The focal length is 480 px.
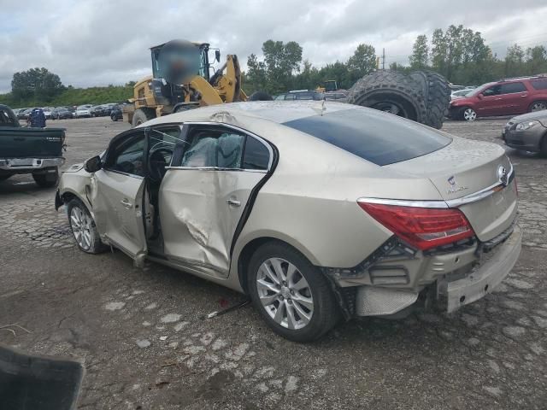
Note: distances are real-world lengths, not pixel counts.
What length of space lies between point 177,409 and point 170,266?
1.58 metres

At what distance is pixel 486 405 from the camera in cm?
250

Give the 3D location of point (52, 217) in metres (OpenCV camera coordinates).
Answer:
(-3.30, 0.18, 7.10)

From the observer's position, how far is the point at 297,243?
2.86 meters

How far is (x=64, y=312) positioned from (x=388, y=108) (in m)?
5.99

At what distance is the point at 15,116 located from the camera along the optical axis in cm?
1028

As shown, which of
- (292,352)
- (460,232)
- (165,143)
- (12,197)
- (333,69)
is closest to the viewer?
(460,232)

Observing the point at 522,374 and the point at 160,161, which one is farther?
the point at 160,161

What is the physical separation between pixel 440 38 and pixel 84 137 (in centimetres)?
6873

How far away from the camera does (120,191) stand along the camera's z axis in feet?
13.9

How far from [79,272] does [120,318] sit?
128 centimetres

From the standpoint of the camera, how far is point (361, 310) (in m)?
2.86

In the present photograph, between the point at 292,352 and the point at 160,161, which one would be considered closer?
the point at 292,352

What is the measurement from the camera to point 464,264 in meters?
2.68

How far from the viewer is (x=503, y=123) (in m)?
17.0

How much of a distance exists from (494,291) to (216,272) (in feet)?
7.20

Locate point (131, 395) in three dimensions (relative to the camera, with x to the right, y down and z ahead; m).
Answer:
(-0.83, 1.11, 2.79)

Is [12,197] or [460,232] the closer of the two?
[460,232]

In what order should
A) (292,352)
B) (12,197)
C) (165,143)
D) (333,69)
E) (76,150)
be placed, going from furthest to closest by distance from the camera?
1. (333,69)
2. (76,150)
3. (12,197)
4. (165,143)
5. (292,352)

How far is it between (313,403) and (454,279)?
41.6 inches

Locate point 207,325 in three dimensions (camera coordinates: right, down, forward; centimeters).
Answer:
(-49, 90, 352)

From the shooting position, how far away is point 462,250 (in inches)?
104

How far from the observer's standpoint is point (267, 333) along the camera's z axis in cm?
336
